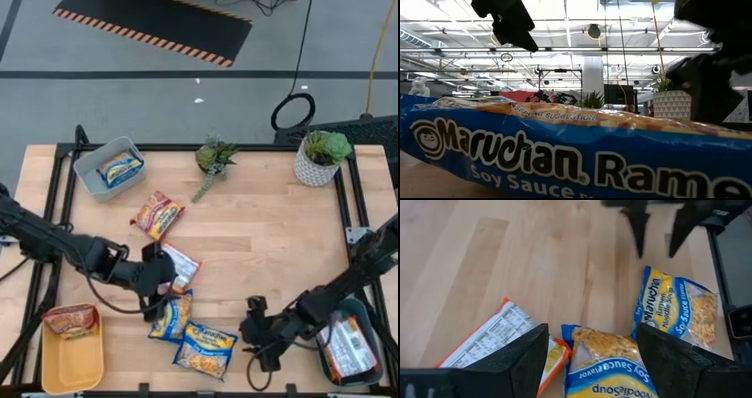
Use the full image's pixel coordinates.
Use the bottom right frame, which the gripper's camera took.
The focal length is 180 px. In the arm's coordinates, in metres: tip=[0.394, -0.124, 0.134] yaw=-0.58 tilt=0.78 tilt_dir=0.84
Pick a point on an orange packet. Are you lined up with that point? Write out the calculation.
Orange packet: pixel (504, 337)
Going straight down, the gripper lands at: (573, 353)
Offset right in the picture: about -0.078 m
Offset up in the picture: about 0.016 m
Picture right, in the arm's axes = (cos(yaw), sin(yaw)) = (cos(-0.58), sin(-0.58)) = (0.836, -0.548)
Picture up, in the arm's axes = (-sin(yaw), cos(yaw)) = (0.548, 0.836)
Move = offset right * picture right + offset up * picture up = -0.078 * (0.836, -0.548) + 0.016 * (0.548, 0.836) = (-0.056, 0.056) m
Target = tip + move = (0.394, -0.124) + (-0.056, 0.056) = (0.338, -0.068) m
Length of the move = sqrt((-0.056)^2 + 0.056^2) = 0.079 m
Lined up (within 0.02 m)? 0.079 >= 0.02, so no
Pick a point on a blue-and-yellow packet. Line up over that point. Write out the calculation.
Blue-and-yellow packet: pixel (609, 364)
Going straight down, the gripper lands at: (573, 353)
Offset right in the picture: about 0.037 m
Offset up in the picture: about -0.012 m
Picture right, in the arm's axes = (cos(yaw), sin(yaw)) = (cos(-0.58), sin(-0.58)) = (0.836, -0.548)
Picture up, in the arm's axes = (-sin(yaw), cos(yaw)) = (0.548, 0.836)
Move = offset right * picture right + offset up * picture up = 0.037 * (0.836, -0.548) + (-0.012) * (0.548, 0.836) = (0.024, -0.030) m
Target = tip + move = (0.394, -0.124) + (0.024, -0.030) = (0.418, -0.154) m
Length of the move = sqrt(0.024^2 + (-0.030)^2) = 0.038 m
Lined up before the move (within 0.02 m)? 0.038 >= 0.02, so no
